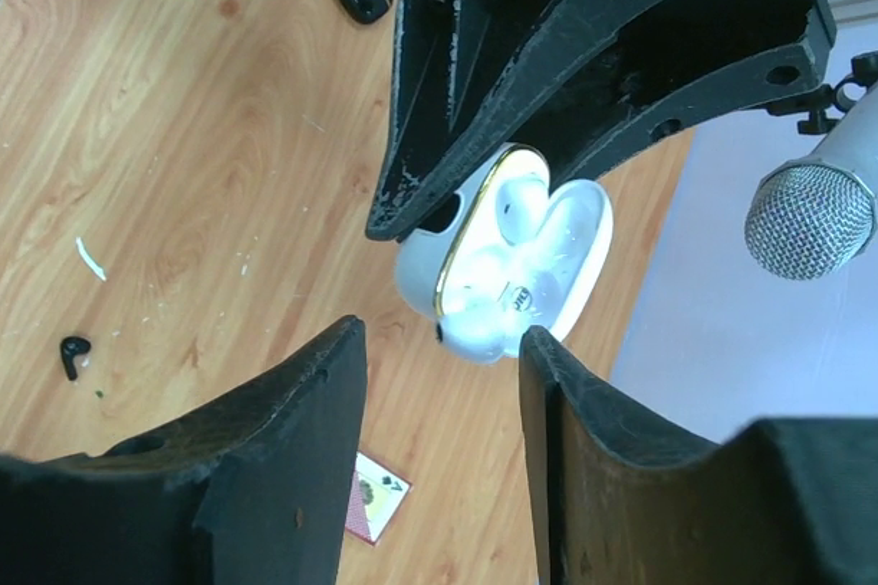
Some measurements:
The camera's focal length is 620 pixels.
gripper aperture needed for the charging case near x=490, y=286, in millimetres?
approx. 61 millimetres
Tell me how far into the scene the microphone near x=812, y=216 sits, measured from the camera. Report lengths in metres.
approx. 0.24 metres
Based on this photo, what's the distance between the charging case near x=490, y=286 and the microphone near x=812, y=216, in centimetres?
approx. 16 centimetres
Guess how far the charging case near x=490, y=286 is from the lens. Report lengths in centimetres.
approx. 16 centimetres
